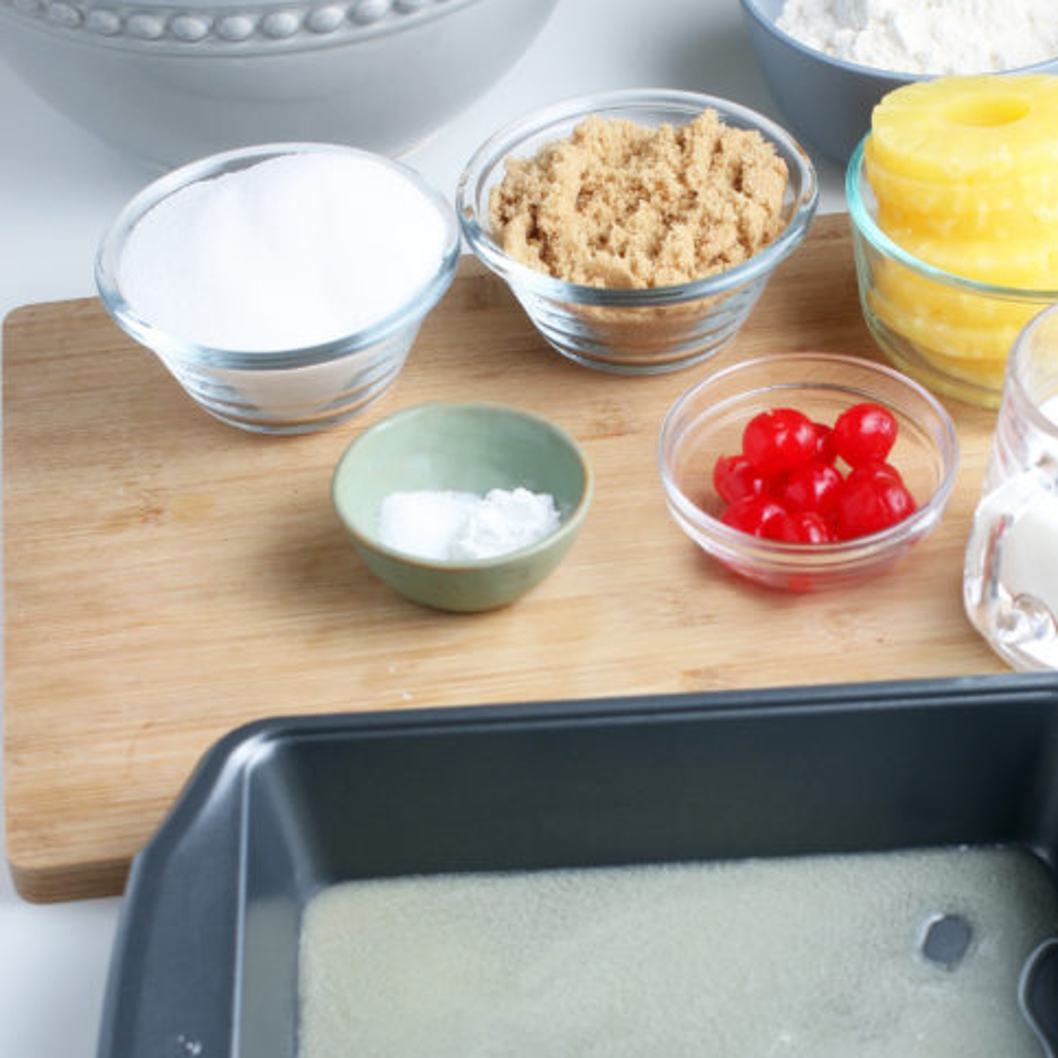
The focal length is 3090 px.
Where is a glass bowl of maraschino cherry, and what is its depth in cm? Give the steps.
Pixel: (807, 467)
Edges: (660, 469), (956, 465)
Size in pixels = sqrt((956 - 660)^2 + (469 - 465)^2) = 296 px
Real size: about 9.1 cm
Depth = focal length * real size / size in pixels = 3090 * 9.1 / 296 = 95.0 cm
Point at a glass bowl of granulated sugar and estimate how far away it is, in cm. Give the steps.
Pixel: (281, 277)
Edges: (101, 299), (456, 259)
Size in pixels = sqrt((456 - 101)^2 + (299 - 259)^2) = 357 px
Real size: about 11.1 cm
Depth = focal length * real size / size in pixels = 3090 * 11.1 / 357 = 96.1 cm
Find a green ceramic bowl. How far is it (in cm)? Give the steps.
Pixel: (461, 469)
Edges: (331, 496), (592, 491)
Size in pixels = sqrt((592 - 331)^2 + (496 - 491)^2) = 261 px
Real size: about 8.0 cm
Depth = focal length * real size / size in pixels = 3090 * 8.0 / 261 = 94.7 cm
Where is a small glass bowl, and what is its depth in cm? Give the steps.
Pixel: (636, 307)
Edges: (461, 220), (776, 268)
Size in pixels = sqrt((776 - 461)^2 + (268 - 220)^2) = 319 px
Real size: about 10.2 cm
Depth = focal length * real size / size in pixels = 3090 * 10.2 / 319 = 98.8 cm
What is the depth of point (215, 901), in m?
0.826
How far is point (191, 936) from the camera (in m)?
0.818
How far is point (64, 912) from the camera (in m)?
0.898
